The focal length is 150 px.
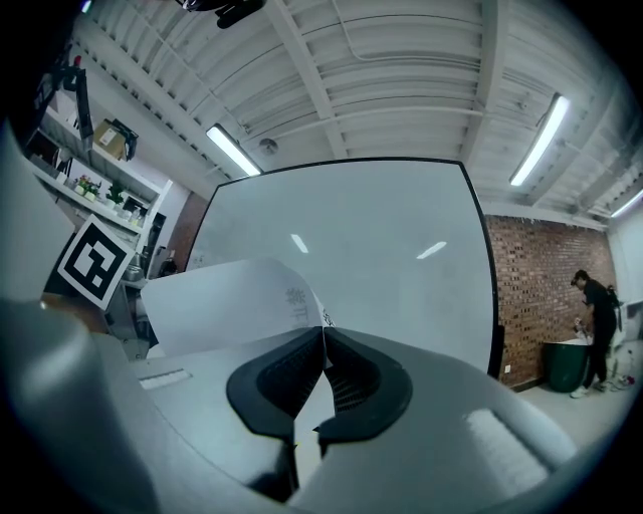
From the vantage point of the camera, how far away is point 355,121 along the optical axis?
4.261 feet

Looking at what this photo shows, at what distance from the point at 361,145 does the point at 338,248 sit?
70.19 inches

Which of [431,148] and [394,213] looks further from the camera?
[431,148]

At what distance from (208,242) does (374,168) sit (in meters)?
0.752

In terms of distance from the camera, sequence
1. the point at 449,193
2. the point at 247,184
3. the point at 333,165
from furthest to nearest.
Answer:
the point at 247,184
the point at 333,165
the point at 449,193

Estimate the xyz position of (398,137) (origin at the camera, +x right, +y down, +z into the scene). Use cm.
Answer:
(87.2, -132.4, 135.3)

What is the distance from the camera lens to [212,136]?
1102mm

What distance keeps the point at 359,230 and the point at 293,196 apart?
277 mm

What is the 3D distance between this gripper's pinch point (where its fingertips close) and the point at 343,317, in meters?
0.281

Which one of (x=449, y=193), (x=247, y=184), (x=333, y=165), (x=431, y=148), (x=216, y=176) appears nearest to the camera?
(x=449, y=193)

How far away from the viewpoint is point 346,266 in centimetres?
39.9

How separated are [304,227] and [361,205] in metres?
0.189

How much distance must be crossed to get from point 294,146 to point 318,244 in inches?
73.46

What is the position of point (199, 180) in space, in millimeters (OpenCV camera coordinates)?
(-2141, -1298, 2086)

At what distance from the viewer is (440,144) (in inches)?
49.24

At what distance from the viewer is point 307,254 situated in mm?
441

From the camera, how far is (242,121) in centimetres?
134.6

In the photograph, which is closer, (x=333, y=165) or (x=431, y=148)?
(x=333, y=165)

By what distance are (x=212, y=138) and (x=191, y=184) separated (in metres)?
1.602

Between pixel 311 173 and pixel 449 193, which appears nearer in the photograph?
pixel 449 193

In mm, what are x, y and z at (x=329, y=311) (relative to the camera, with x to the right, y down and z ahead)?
(20, 149, 374)

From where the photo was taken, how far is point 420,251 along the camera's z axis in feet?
1.175

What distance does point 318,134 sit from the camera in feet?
4.910

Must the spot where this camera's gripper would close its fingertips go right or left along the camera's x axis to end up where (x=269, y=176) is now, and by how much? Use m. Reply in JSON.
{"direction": "left", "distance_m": 0.223}

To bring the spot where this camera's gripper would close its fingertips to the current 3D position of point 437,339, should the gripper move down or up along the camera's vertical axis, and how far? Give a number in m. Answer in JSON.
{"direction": "down", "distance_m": 0.153}

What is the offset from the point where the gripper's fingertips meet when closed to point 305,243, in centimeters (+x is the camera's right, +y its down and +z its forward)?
(-3.9, -8.5, 34.8)

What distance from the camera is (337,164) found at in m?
0.532
